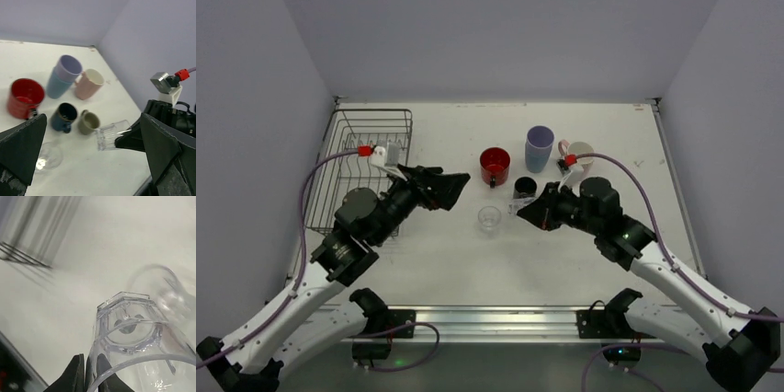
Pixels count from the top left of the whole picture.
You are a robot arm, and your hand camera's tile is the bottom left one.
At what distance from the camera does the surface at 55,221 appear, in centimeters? Approximately 55.1cm
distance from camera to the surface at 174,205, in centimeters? Approximately 38.2cm
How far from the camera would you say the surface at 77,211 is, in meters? Approximately 0.515m
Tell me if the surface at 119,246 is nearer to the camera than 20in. Yep
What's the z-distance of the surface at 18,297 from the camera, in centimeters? Approximately 57.3cm
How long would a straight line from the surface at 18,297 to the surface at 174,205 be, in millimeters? Approximately 369mm
